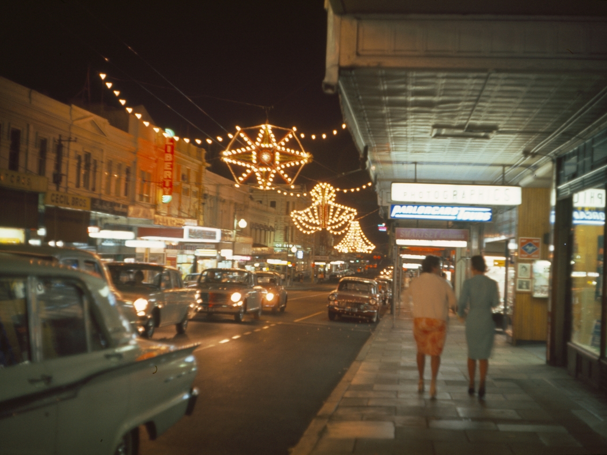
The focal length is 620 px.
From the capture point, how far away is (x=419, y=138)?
441 inches

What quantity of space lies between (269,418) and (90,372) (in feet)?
13.0

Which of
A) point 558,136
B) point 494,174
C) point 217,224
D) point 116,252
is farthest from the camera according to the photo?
point 217,224

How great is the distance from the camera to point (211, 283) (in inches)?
786

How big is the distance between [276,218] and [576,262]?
207 ft

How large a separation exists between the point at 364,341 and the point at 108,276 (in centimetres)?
824

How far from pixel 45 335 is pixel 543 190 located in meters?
13.2

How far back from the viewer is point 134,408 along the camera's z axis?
4163 mm

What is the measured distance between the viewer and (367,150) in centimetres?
1163

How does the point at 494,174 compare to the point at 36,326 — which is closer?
the point at 36,326

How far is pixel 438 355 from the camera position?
8383 mm

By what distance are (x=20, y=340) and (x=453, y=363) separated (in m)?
9.51

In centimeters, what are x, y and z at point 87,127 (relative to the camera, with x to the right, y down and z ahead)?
(-989, -458, 2841)

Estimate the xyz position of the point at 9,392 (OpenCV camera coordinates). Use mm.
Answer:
(-1486, 833, 3136)

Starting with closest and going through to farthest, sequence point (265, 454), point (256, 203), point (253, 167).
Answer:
point (265, 454) → point (253, 167) → point (256, 203)

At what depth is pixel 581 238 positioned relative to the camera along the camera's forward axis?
10278mm

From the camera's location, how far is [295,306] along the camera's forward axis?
30.6 m

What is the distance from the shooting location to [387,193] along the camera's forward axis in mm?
19809

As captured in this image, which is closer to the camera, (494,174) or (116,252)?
(494,174)

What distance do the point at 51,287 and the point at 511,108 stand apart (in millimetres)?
7117

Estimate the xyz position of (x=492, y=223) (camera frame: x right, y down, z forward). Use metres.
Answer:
(5.69, -0.12, 18.76)

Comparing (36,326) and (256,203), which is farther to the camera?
(256,203)

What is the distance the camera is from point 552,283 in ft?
36.1
